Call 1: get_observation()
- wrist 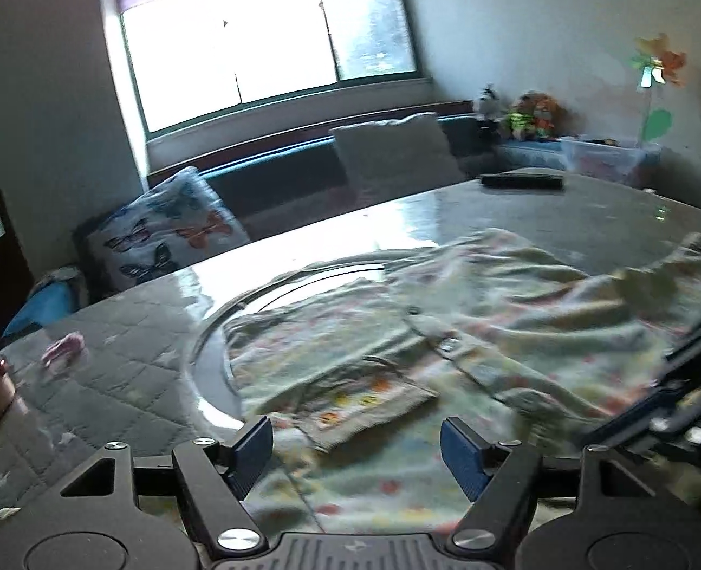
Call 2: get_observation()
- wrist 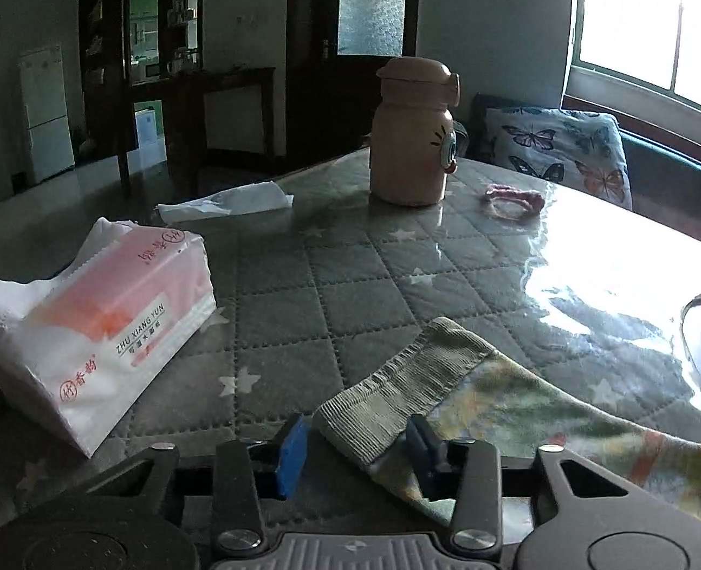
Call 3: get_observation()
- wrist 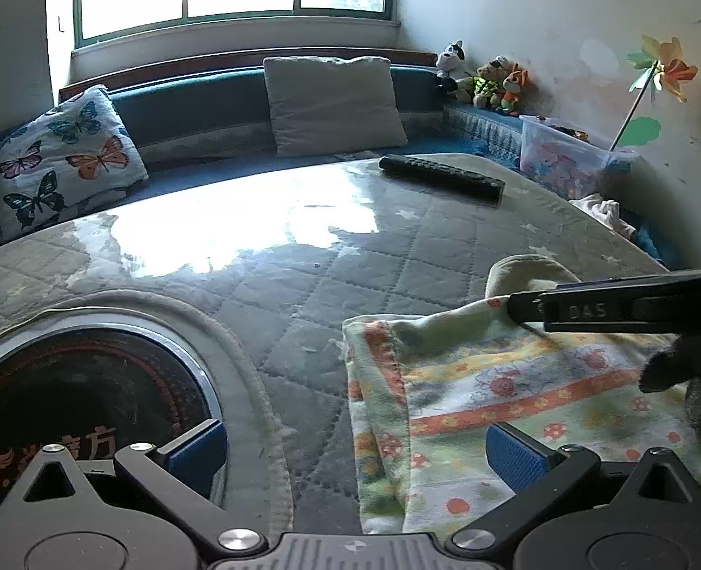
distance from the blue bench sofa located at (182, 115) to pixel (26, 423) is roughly 163 centimeters
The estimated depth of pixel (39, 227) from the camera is 107 centimeters.
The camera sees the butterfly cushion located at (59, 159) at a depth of 114 centimeters.
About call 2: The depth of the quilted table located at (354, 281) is 28 centimeters.
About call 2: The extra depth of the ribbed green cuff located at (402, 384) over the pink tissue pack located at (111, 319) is 3 centimeters.
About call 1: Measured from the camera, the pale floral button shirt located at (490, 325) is 30 centimeters away.
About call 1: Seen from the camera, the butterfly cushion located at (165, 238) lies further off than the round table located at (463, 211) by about 94 centimeters.
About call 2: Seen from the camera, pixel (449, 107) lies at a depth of 37 centimeters.
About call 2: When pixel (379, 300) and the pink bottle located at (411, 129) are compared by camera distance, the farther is the pink bottle located at (411, 129).
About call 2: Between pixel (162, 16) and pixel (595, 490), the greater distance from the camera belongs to pixel (162, 16).
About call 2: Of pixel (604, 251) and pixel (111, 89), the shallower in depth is pixel (604, 251).
